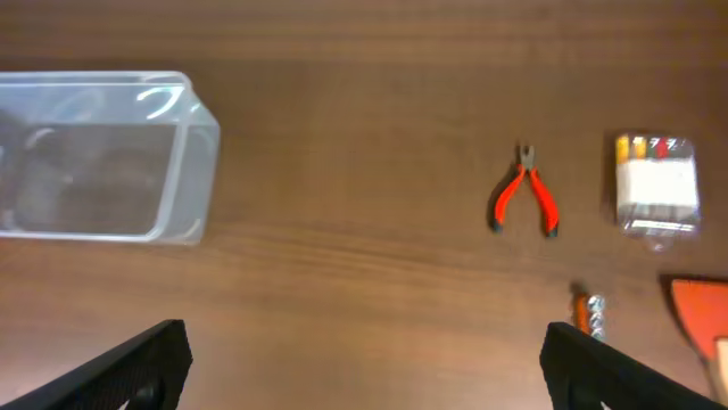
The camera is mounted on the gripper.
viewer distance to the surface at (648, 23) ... 46.6 cm
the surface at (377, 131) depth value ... 46.4 cm
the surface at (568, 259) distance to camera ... 40.0 cm
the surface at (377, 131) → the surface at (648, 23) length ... 37.4 cm
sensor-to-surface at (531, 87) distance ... 45.9 cm
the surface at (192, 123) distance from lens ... 40.4 cm
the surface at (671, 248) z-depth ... 39.2 cm
